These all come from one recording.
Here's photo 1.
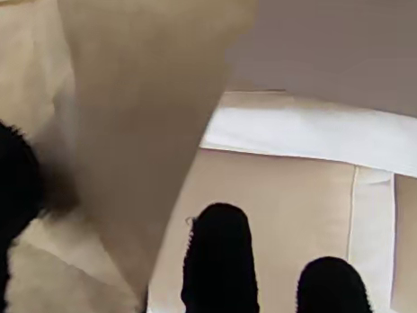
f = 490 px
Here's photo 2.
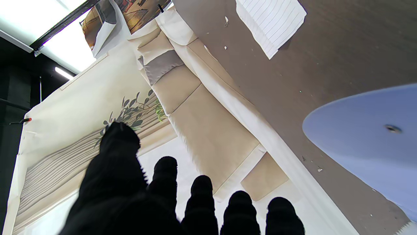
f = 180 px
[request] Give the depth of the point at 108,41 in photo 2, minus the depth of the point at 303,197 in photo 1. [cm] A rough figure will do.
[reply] 173 centimeters.
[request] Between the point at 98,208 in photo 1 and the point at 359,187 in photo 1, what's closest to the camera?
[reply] The point at 98,208 in photo 1.
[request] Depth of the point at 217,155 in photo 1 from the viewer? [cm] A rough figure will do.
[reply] 58 centimeters.
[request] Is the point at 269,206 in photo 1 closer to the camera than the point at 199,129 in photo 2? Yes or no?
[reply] Yes.
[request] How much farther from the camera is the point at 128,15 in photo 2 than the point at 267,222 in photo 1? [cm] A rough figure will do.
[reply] 174 centimeters.
